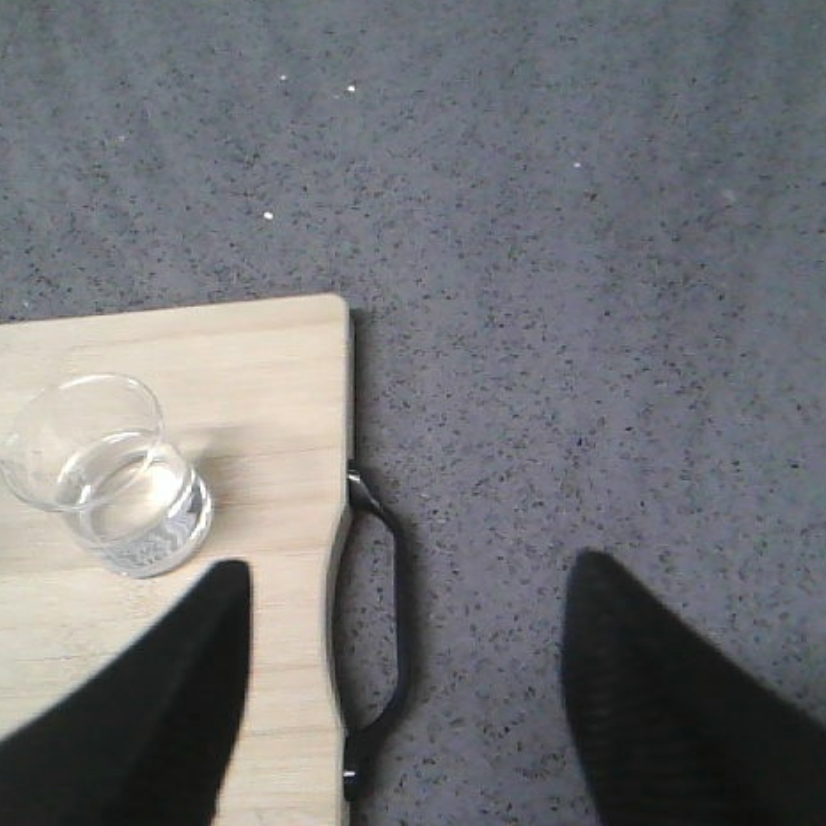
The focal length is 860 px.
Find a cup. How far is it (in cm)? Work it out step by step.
Pixel: (151, 523)
Endpoints: (71, 527), (161, 413)
Apparent span = √((161 − 71)² + (527 − 413)²) = 145 px
Physical span ≈ 4.4 cm
Distance = focal length × physical span / apparent span = 860 × 4.4 / 145 = 26.1 cm
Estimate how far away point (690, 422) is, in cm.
34.0
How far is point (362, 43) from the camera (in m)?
0.51
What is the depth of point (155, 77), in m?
0.51
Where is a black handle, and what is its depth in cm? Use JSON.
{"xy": [364, 741], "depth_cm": 27.0}
